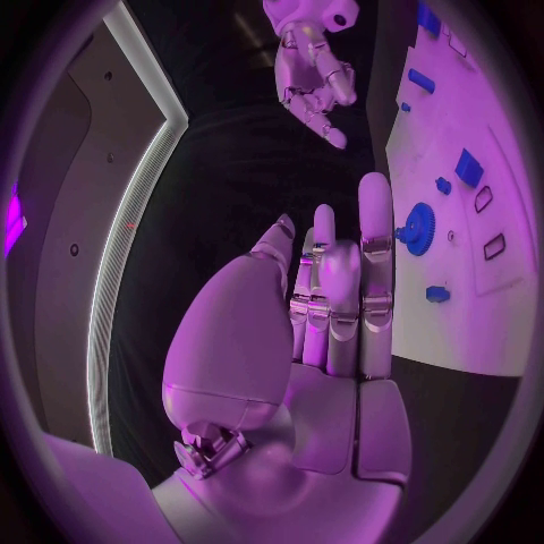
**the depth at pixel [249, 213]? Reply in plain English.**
It's roughly 69.0 cm from the lens.

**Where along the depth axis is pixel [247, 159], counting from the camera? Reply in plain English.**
Looks like 78.4 cm.

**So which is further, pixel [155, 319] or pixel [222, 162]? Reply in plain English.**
It's pixel [222, 162].

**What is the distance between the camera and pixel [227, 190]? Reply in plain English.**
Its depth is about 76.1 cm.

